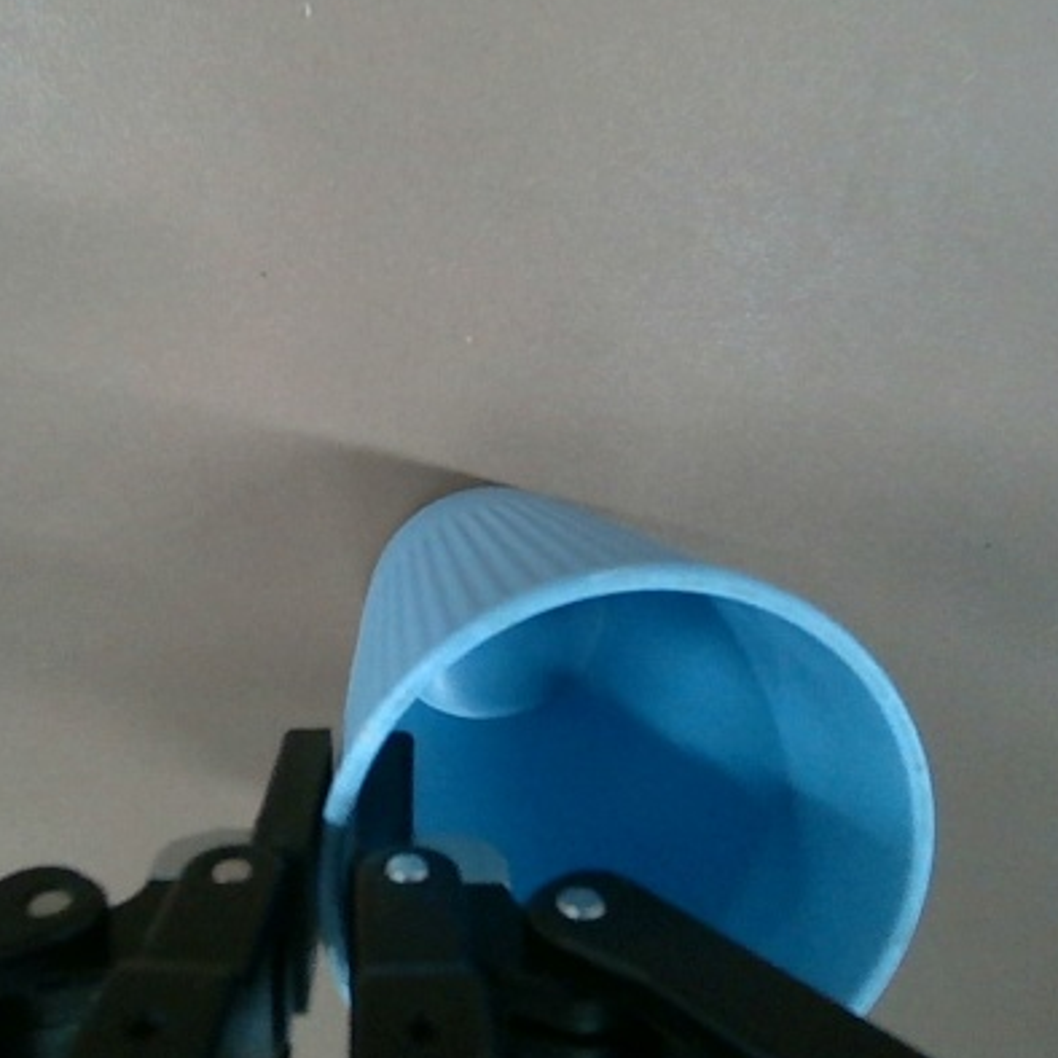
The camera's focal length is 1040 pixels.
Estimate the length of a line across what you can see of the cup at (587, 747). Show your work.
True span ≈ 7.3 cm
Edge pixels: (344, 739), (927, 760)
Apparent span = √((927 - 344)² + (760 - 739)²) = 583 px
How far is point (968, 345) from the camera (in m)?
0.225
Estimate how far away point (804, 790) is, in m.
0.158
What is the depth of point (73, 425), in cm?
21.8
